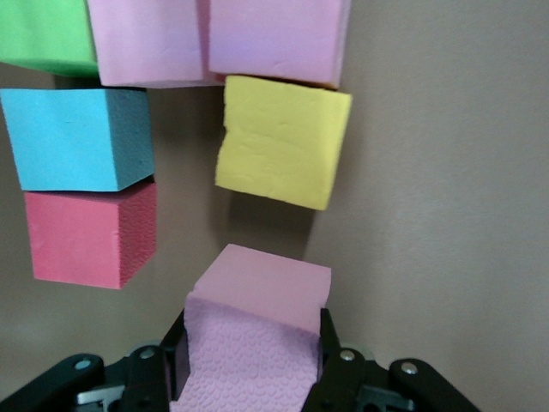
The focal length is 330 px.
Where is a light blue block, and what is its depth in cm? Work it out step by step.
Pixel: (77, 139)
Endpoints: (76, 90), (76, 190)
Span in pixels = 190 - 90 = 100 px
Physical span: about 5.7 cm
Depth = focal length * physical span / span in pixels = 330 * 5.7 / 100 = 18.8 cm
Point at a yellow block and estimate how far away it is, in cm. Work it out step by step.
Pixel: (279, 154)
Endpoints: (227, 131), (339, 153)
Span in pixels = sqrt((339 - 227)^2 + (153 - 131)^2) = 114 px
Physical span: about 5.8 cm
Depth = focal length * physical span / span in pixels = 330 * 5.8 / 114 = 16.8 cm
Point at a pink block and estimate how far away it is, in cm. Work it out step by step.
Pixel: (92, 239)
Endpoints: (90, 192), (98, 286)
Span in pixels = sqrt((98 - 90)^2 + (286 - 192)^2) = 94 px
Physical span: about 6.2 cm
Depth = focal length * physical span / span in pixels = 330 * 6.2 / 94 = 21.8 cm
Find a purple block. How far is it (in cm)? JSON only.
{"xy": [151, 43], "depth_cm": 16.7}
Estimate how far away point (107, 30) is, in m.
0.169
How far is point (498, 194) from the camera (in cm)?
20.5
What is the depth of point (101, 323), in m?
0.309
